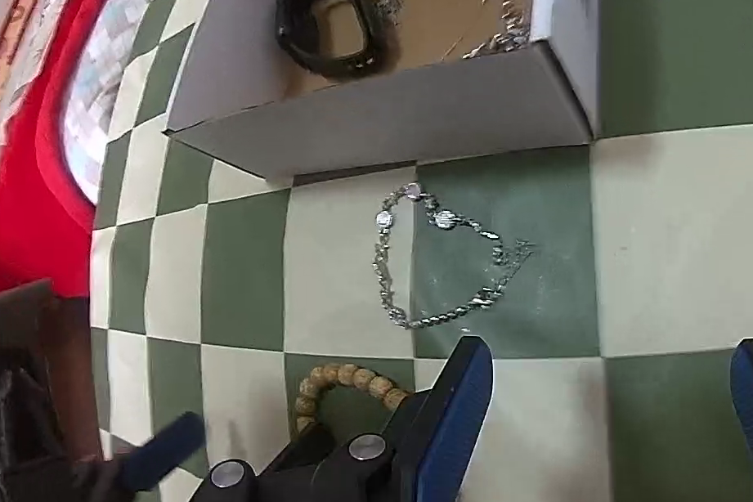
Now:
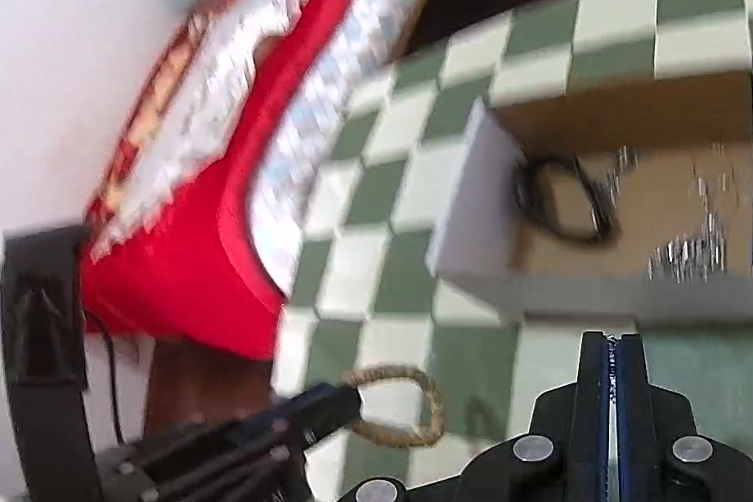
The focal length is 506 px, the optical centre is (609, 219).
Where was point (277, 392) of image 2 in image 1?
[94, 326]
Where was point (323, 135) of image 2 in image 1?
[132, 30]
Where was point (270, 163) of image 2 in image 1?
[80, 73]
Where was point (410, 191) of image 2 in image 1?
hidden
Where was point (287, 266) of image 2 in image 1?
[96, 181]
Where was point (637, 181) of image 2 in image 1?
out of view
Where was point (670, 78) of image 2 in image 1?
out of view
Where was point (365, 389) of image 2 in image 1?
[157, 303]
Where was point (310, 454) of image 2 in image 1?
[126, 393]
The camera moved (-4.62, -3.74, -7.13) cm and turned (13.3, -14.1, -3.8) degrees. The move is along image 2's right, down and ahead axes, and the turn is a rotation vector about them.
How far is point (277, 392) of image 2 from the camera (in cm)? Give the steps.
Same point in image 1: (94, 326)
Lens distortion: too large to triangulate
Depth: about 38.0 cm
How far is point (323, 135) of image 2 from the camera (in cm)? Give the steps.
Same point in image 1: (132, 30)
Lens distortion: too large to triangulate
Depth: about 55.9 cm
